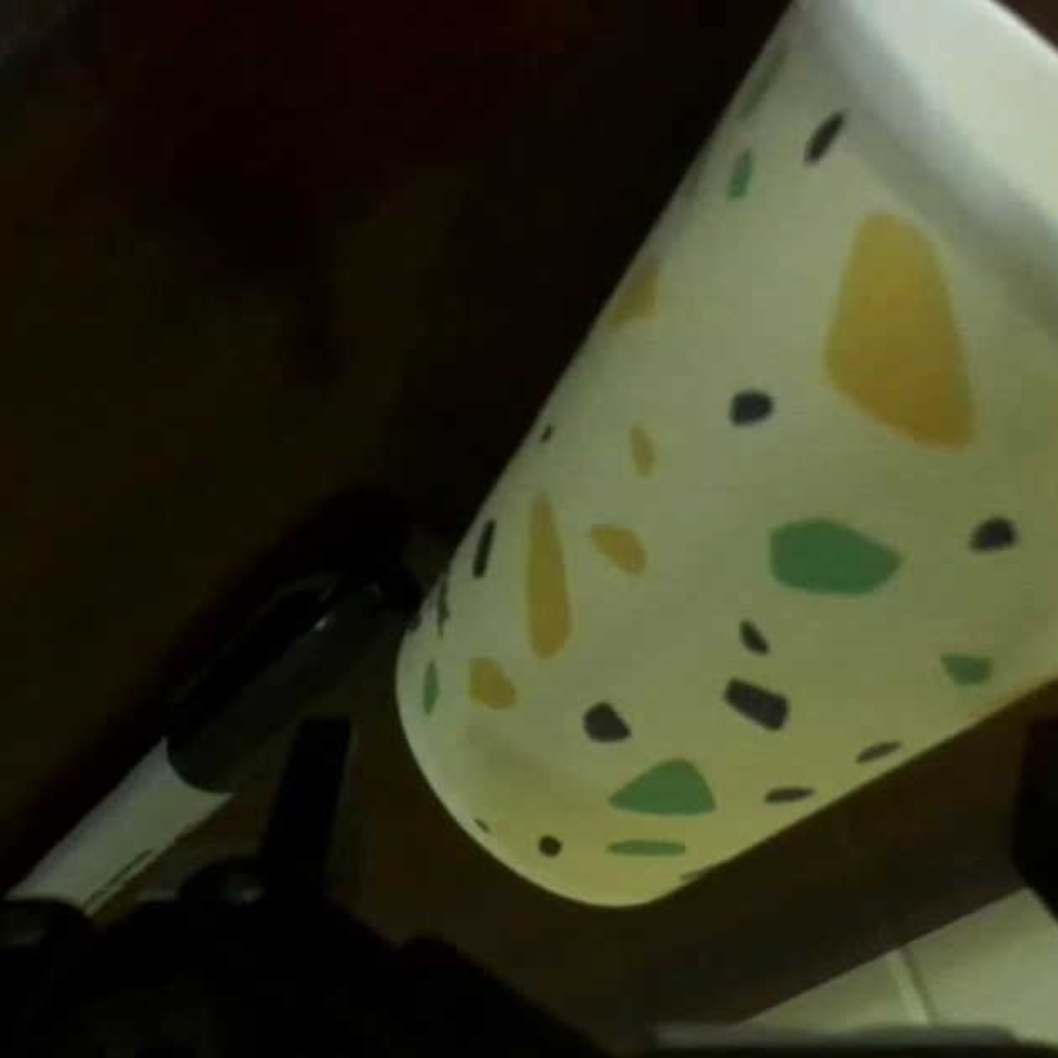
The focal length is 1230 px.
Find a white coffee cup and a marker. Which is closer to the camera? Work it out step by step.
White coffee cup: pixel (808, 455), depth ≈ 11.9 cm
Marker: pixel (271, 679), depth ≈ 20.5 cm
Compare the depths: 11.9 < 20.5
Closer: white coffee cup
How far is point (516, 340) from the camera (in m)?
0.187
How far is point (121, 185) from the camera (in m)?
0.165
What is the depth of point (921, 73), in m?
0.104
